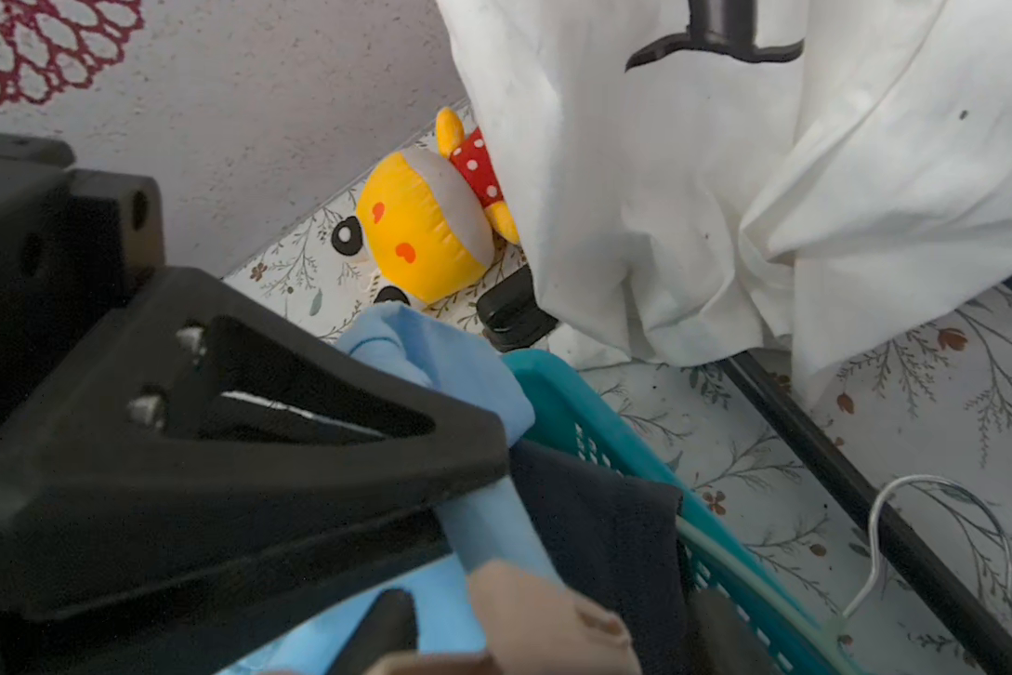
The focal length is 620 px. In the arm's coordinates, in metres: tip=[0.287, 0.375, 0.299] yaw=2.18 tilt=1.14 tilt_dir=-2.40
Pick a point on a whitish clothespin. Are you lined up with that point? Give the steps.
Whitish clothespin: at (557, 662)
Where the gripper would land if lowered straight down: (557, 628)
Error right in the image ≈ 0.002 m
Error up in the image ≈ -0.005 m
Image right, in the arm's axes = (cos(yaw), sin(yaw)) = (cos(2.18), sin(2.18)) = (-0.572, 0.820)
Image up, in the arm's axes = (-sin(yaw), cos(yaw)) = (-0.820, -0.572)
Move = error right · image right + error up · image up = 0.002 · (-0.572, 0.820) + (-0.005) · (-0.820, -0.572) = (0.003, 0.004) m
New position = tip + move = (0.287, 0.375) + (0.003, 0.004) = (0.290, 0.379) m
Length of the move = √(0.003² + 0.004²) = 0.005 m
Lined up (within 0.02 m)? 0.005 < 0.02, so yes
